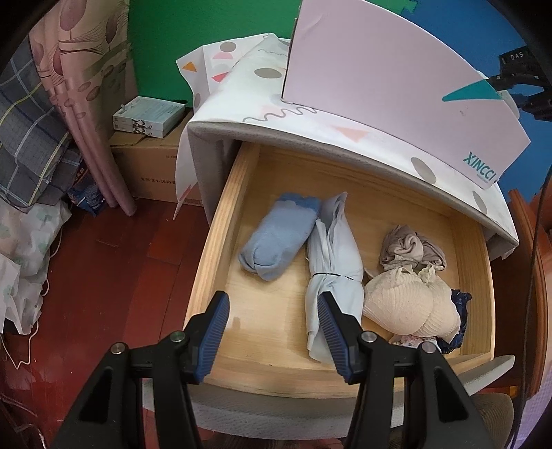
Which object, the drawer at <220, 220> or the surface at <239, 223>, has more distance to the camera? The surface at <239, 223>
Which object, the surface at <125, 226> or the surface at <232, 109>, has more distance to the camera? The surface at <125, 226>
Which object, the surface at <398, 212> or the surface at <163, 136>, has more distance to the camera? The surface at <163, 136>
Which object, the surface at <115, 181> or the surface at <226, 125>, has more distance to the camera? The surface at <115, 181>
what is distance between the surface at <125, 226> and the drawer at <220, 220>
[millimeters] 580 mm
